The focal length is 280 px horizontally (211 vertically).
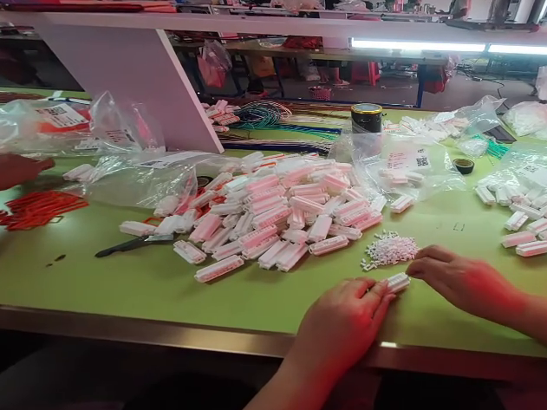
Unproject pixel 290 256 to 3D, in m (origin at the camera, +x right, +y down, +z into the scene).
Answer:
(0.026, 0.095, 0.430)

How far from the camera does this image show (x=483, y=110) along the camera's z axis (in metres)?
0.55

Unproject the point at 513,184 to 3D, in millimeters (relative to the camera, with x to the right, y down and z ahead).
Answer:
(431, -46, 410)

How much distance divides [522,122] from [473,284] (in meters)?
0.74

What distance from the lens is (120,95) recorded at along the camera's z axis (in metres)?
0.70

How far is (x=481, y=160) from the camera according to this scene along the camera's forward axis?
1.794ft

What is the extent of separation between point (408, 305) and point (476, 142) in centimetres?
54.1

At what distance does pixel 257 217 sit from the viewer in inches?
18.38

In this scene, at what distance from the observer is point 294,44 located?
2198mm

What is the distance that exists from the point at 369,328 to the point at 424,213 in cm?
27.5

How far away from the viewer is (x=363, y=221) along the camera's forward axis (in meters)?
0.45

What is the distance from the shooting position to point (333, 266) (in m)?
0.42

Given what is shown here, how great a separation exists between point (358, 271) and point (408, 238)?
0.10m

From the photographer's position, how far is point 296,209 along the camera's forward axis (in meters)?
0.48

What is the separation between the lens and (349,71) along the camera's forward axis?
329.8cm

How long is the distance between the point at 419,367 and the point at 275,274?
0.760 feet

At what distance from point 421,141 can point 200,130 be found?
52.1cm

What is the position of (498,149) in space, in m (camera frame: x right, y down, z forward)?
(0.543, -0.180, 0.555)
